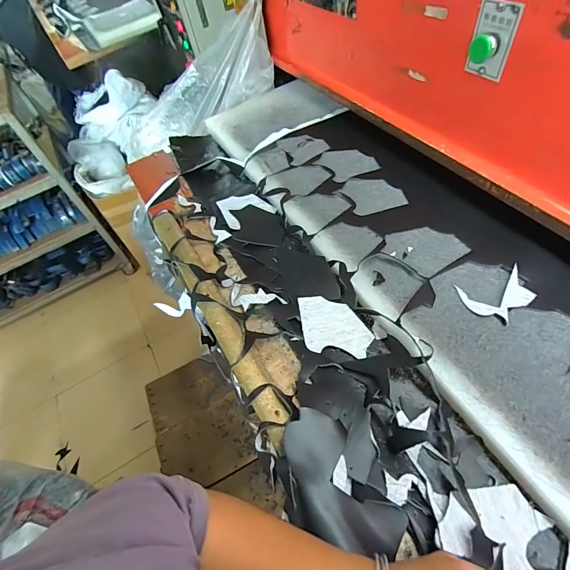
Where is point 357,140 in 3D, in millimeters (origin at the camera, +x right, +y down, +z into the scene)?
(164, -329, 771)

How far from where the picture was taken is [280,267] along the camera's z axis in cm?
64.4

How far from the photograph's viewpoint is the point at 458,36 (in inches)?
19.69

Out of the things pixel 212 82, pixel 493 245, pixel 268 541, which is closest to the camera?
pixel 268 541

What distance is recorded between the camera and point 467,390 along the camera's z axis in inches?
17.38

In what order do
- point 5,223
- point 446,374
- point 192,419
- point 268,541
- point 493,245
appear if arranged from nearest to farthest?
point 268,541 < point 446,374 < point 493,245 < point 192,419 < point 5,223

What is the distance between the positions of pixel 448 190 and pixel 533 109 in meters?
0.191

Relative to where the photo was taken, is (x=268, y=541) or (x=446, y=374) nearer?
(x=268, y=541)

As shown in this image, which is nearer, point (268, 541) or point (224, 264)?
point (268, 541)

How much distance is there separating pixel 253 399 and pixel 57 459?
1.522 meters

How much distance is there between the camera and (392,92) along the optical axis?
66.7cm

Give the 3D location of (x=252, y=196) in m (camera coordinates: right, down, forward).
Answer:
(-0.075, -0.202, 0.769)

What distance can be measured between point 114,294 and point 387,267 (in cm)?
202.2

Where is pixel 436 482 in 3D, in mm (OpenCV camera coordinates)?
(186, 243, 416)

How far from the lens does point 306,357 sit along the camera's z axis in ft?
1.701

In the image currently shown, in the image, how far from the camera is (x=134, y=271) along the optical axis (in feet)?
6.917

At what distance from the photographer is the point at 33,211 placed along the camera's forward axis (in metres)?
1.690

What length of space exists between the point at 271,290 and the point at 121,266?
68.29 inches

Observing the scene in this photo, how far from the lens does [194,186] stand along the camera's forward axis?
31.86 inches

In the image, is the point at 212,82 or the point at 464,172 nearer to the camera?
the point at 464,172

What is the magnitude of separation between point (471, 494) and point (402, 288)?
0.926 feet

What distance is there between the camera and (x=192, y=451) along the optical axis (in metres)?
1.337

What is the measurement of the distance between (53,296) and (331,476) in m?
2.112
